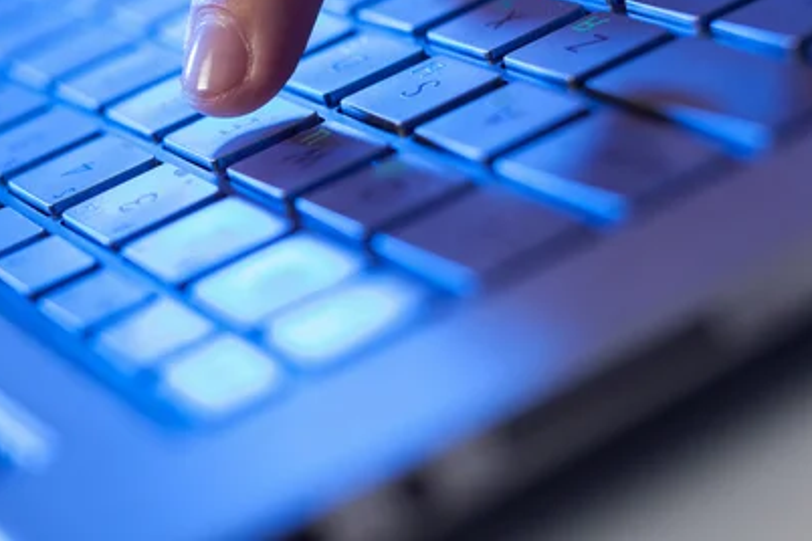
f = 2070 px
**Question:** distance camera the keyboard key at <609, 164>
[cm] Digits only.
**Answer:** 20

